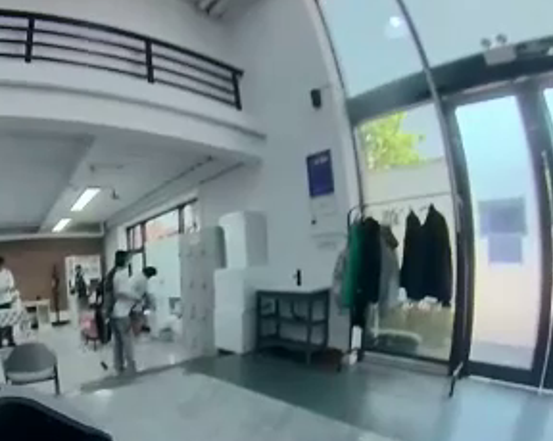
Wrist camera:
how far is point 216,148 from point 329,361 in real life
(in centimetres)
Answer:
225.6 centimetres
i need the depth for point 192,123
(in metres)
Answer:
2.729 metres
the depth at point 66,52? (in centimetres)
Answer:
206.1 centimetres
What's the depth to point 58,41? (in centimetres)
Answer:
202.1 centimetres
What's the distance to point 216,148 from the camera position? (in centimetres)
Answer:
295.9 centimetres
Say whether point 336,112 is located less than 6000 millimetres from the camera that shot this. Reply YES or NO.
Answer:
YES
